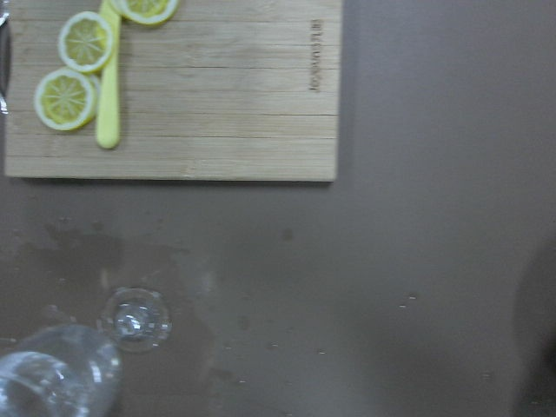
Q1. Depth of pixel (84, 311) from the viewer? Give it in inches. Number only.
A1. 16.4

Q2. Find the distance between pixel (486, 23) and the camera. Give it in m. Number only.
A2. 0.401

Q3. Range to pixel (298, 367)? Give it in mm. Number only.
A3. 413

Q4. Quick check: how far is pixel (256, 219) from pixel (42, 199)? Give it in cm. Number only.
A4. 22.3

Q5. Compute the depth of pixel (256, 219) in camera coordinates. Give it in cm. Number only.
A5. 41.1

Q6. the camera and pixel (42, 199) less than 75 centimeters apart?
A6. Yes

